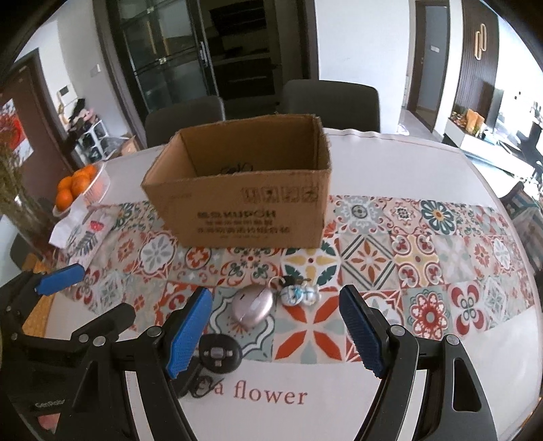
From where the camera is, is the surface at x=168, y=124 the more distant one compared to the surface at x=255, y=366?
yes
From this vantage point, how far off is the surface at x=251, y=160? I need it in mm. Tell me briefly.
It's roughly 354 mm from the lens.
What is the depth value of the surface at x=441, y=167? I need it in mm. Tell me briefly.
419 mm or so.
